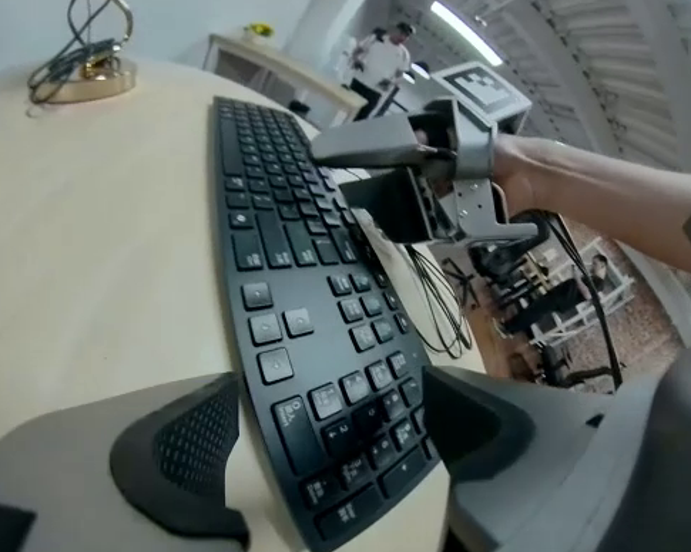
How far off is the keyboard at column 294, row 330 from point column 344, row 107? Roughly 132.3 centimeters
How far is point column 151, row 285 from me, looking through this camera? Roughly 9.8 centimeters
